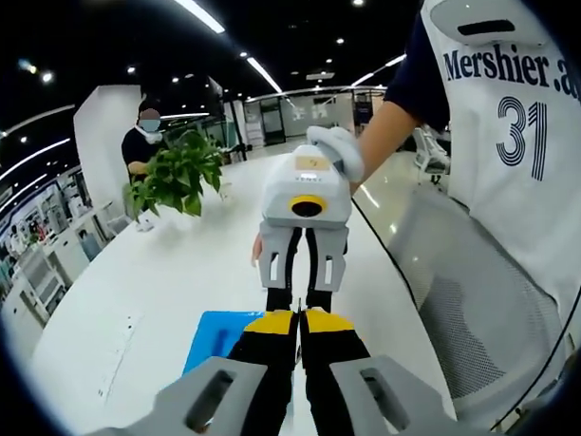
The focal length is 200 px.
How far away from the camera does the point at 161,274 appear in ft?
1.51

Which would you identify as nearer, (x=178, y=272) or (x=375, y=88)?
(x=178, y=272)

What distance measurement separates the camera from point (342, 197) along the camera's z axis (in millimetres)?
144

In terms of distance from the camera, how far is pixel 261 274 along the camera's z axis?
0.581ft

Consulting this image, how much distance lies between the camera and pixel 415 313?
0.26 metres

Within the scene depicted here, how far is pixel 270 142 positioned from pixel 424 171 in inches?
191.54

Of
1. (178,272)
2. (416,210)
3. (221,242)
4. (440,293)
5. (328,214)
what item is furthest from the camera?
(221,242)

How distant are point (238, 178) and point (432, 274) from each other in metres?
1.18

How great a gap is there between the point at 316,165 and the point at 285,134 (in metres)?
6.18

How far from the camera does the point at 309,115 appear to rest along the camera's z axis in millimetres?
5501

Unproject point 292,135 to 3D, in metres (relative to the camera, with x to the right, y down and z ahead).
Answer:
(0.063, -2.530, 5.782)

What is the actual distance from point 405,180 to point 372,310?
10.205ft

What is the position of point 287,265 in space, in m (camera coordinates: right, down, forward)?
(-0.003, 0.044, 0.181)

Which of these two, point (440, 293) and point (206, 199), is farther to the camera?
point (206, 199)

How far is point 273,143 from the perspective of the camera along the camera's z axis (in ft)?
19.20

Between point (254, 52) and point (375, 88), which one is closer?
point (254, 52)

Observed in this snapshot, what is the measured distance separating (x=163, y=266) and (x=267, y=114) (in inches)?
238.00

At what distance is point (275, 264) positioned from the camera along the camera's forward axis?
0.588 feet

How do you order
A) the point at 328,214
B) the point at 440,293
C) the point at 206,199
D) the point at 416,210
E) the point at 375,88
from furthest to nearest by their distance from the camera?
1. the point at 375,88
2. the point at 206,199
3. the point at 416,210
4. the point at 440,293
5. the point at 328,214

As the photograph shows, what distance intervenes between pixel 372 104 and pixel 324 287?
260.99 inches

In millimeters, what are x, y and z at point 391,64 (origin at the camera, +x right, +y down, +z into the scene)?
(2519, -3923, 3466)

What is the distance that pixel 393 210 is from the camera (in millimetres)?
2117

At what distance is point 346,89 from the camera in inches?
200.02
